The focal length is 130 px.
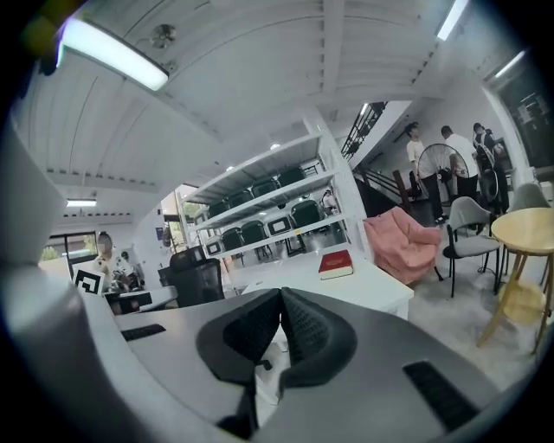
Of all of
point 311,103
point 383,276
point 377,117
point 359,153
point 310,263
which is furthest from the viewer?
point 359,153

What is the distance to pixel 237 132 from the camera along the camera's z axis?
6.599 ft

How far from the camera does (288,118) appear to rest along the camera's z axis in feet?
5.995

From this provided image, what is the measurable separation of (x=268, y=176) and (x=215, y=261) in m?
1.405

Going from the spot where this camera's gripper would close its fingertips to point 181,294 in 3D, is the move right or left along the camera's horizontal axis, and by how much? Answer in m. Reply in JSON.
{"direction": "left", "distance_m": 0.861}

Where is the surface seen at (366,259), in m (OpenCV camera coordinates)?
(0.884, 0.369, 1.147)

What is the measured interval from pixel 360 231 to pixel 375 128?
4667 mm

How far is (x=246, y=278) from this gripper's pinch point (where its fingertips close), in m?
1.676

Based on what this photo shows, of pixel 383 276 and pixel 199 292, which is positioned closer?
pixel 383 276

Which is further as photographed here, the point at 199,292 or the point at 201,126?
the point at 201,126

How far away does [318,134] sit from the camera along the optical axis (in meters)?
1.191

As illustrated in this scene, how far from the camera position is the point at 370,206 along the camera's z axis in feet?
15.065

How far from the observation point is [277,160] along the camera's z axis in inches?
60.35

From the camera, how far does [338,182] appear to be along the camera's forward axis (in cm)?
156.5

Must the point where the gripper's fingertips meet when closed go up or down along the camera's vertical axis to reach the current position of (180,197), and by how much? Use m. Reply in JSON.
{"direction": "up", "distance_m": 0.407}

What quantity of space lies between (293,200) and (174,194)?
18.964 feet

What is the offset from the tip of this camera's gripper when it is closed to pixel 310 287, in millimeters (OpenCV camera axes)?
(177, 296, 540)

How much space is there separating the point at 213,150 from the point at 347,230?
2685 mm

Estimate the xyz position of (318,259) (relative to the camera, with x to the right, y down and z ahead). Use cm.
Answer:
(48.3, 43.9, 149.6)

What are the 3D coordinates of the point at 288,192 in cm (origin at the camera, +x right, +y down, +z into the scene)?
(11.6, -33.9, 146.1)

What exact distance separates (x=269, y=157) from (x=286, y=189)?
0.458 meters

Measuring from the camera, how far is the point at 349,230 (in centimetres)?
169.2

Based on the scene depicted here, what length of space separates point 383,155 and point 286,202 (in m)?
5.508

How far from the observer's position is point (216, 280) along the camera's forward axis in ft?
3.417

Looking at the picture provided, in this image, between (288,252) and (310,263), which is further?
(288,252)

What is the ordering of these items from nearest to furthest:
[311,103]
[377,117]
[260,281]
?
[260,281] < [311,103] < [377,117]

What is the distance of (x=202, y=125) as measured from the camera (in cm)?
154.9
